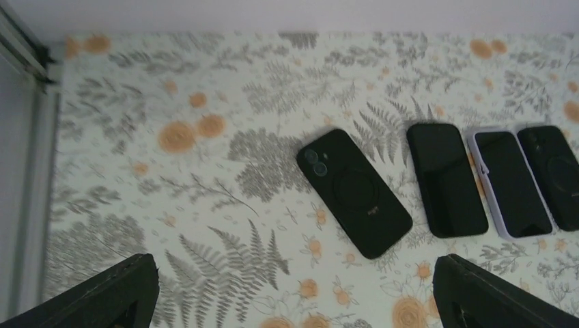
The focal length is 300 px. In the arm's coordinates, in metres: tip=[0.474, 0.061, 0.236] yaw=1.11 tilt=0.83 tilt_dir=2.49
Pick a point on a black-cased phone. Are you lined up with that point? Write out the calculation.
Black-cased phone: pixel (366, 208)
Where the gripper would land, going straight down: (253, 276)
Gap right in the image ≈ 0.125 m
Gap up in the image ≈ 0.071 m
Image right, in the arm's axes = (cos(yaw), sin(yaw)) = (cos(1.11), sin(1.11)) = (0.445, 0.896)
Image up, in the arm's axes = (-sin(yaw), cos(yaw)) = (-0.896, 0.445)
Move = gap right * image right + gap up * image up = 0.125 * (0.445, 0.896) + 0.071 * (-0.896, 0.445) = (-0.008, 0.144) m
New position = tip + move = (0.474, 0.061) + (-0.008, 0.144) = (0.466, 0.205) m
Length of the move = sqrt((-0.008)^2 + 0.144^2) = 0.144 m
Lined up (within 0.02 m)? 0.144 >= 0.02, so no
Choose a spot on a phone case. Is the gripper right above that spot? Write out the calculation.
Phone case: pixel (471, 140)
Where the gripper would land, going straight down: (253, 276)
Gap right in the image ≈ 0.291 m
Gap up in the image ≈ 0.171 m
Image right, in the arm's axes = (cos(yaw), sin(yaw)) = (cos(1.11), sin(1.11)) = (0.445, 0.896)
Image up, in the arm's axes = (-sin(yaw), cos(yaw)) = (-0.896, 0.445)
Move = gap right * image right + gap up * image up = 0.291 * (0.445, 0.896) + 0.171 * (-0.896, 0.445) = (-0.024, 0.337) m
New position = tip + move = (0.474, 0.061) + (-0.024, 0.337) = (0.450, 0.398) m
Length of the move = sqrt((-0.024)^2 + 0.337^2) = 0.338 m
Lined up (within 0.02 m)? 0.338 >= 0.02, so no
